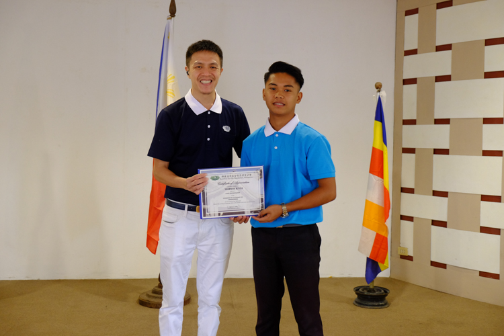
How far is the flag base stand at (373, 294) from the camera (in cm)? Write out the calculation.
Endpoints: (353, 290), (389, 290)
Physical size ≈ 30.5 cm
Size in the image = 389 - 353 = 36 px
Focal length ≈ 410 px
Depth = focal length · physical size / size in the image = 410 · 30.5 / 36 = 347.4 cm
